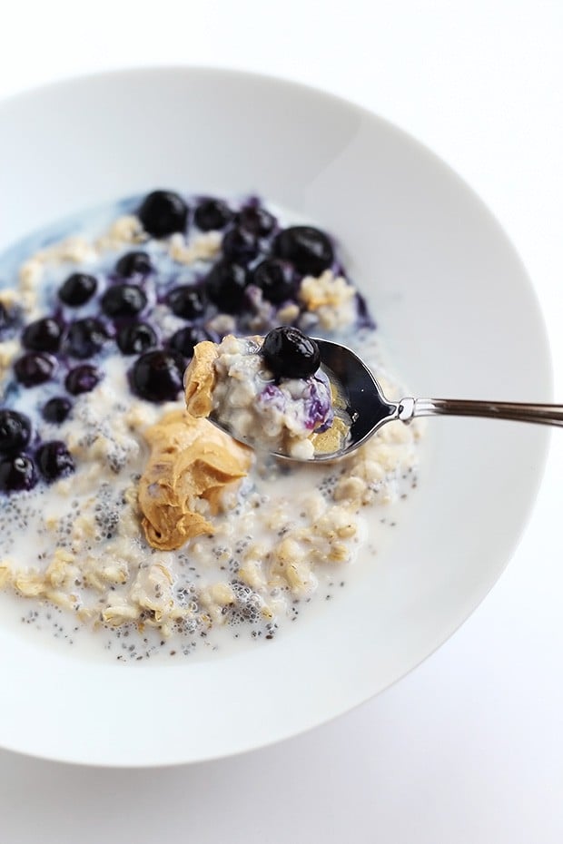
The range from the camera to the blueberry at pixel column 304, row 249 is 0.37 meters.
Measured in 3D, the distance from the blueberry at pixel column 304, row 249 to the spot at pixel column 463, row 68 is 0.09 meters.
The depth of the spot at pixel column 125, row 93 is 0.38 meters.
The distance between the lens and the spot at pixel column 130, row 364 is 0.37 meters.
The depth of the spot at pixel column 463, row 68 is 0.42 meters.
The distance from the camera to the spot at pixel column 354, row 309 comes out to 0.37 meters.
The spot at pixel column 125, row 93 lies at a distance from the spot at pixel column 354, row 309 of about 0.08 meters.
